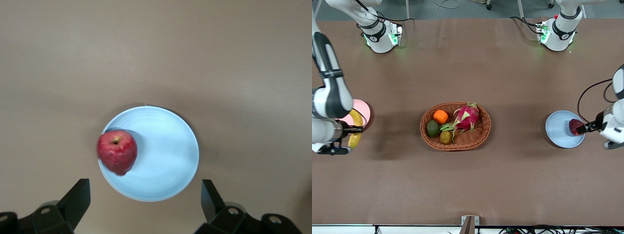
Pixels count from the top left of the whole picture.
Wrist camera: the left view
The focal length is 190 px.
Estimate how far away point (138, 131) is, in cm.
38.3
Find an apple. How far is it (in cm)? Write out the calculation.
Location: (117, 152)
Edge pixels: (102, 135), (132, 164)
Span in the image = √((132 − 102)² + (164 − 135)²) = 42 px
True span ≈ 7.7 cm
Distance from the camera = focal length × true span / span in the image = 190 × 7.7 / 42 = 34.8 cm
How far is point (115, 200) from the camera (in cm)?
42.4
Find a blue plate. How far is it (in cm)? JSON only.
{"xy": [168, 161], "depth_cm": 39.3}
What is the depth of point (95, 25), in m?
0.350
